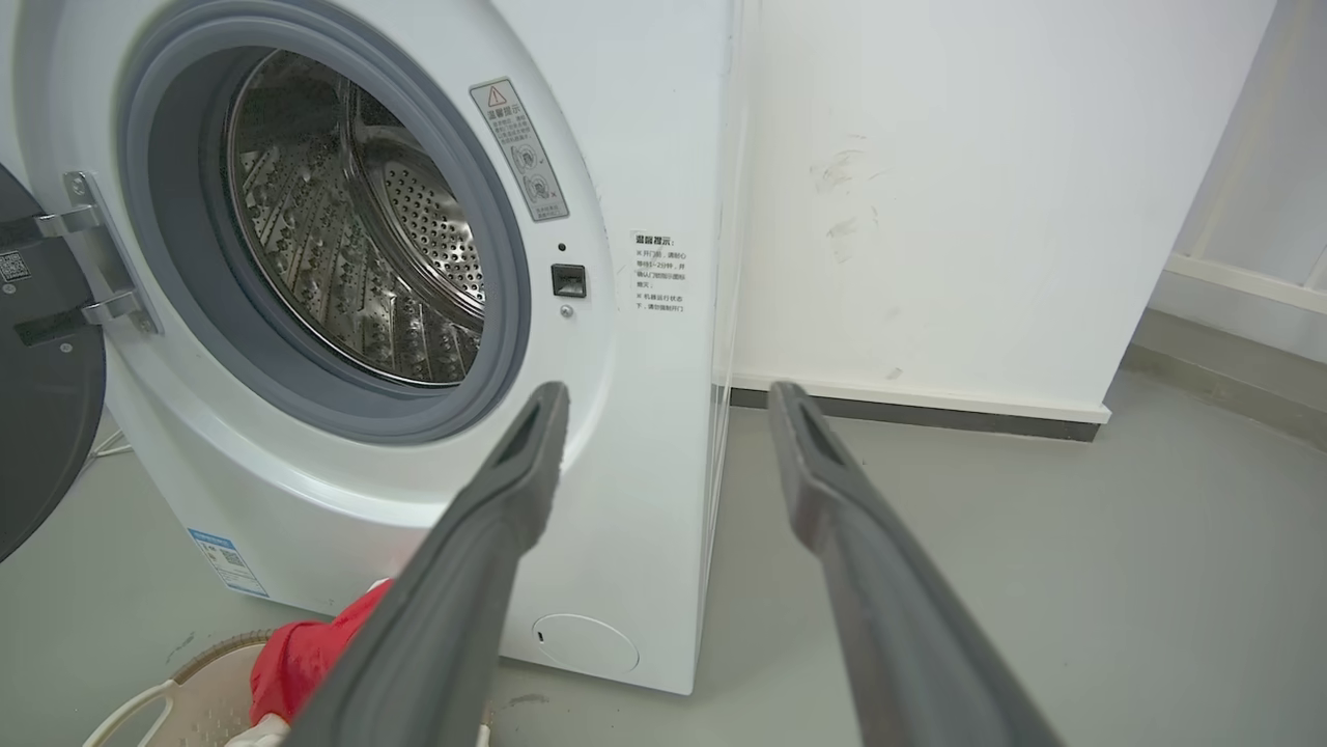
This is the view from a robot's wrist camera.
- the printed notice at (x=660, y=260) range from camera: 30.2 cm
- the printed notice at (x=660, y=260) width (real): 3.1 cm
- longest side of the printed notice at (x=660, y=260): 4.7 cm
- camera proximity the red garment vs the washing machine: the red garment
